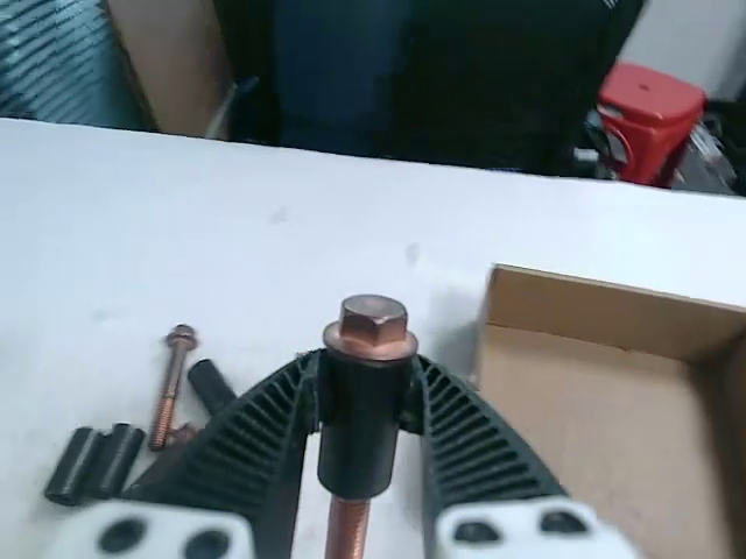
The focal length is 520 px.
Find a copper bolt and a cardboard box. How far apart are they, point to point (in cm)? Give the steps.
Copper bolt: pixel (182, 340), depth ≈ 31.5 cm
Cardboard box: pixel (618, 379), depth ≈ 31.7 cm
Gap in the image plane ≈ 26.2 cm
Depth gap = 31.7 - 31.5 = 0.2 cm
Straight-line distance = √(gap in the image plane² + depth gap²) = √(26.2² + 0.2²) = 26.2 cm
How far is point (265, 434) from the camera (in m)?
0.097
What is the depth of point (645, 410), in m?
0.302
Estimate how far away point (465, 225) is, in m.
0.418
